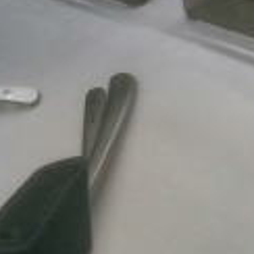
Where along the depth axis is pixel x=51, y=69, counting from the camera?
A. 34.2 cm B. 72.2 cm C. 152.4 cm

A

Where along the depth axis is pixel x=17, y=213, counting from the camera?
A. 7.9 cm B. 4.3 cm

A

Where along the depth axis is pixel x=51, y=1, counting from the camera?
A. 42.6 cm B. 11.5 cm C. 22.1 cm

A

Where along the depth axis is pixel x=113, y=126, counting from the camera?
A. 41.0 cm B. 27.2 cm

B

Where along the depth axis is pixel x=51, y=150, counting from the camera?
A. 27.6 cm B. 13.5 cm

A

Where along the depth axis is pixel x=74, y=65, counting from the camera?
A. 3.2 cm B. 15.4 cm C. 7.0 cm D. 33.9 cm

D

